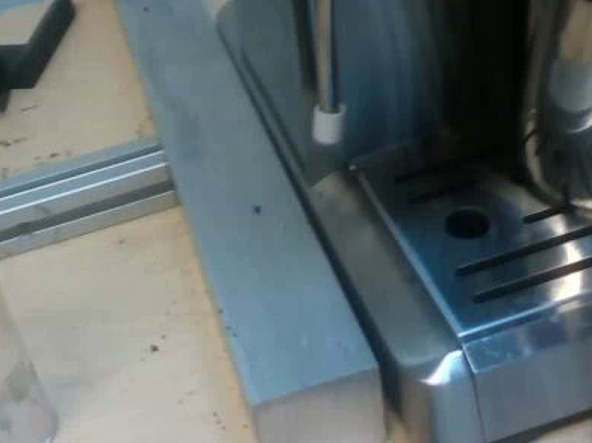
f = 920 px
**Along the viewing direction, how far away is the espresso machine near (371, 12) in mm? Roughly is fine. Answer in a sentence.**
I'd say 376mm.

**Along the viewing direction, how far away is the spot at pixel (156, 46) in mm? Roughly is fine. Answer in a sentence.**
I'd say 533mm.

**Along the viewing direction, how far away is the grey metal bar near (233, 221) in mm? Roughly is fine. Answer in a sentence.**
I'd say 413mm.

**Along the viewing direction, how far away is the spot at pixel (102, 322) in mm? Roughly is fine. Answer in a sentence.**
I'd say 444mm.

**Along the viewing direction, how far away is the spot at pixel (264, 316) in mm? Roughly is fine. Answer in a sentence.**
I'd say 368mm.

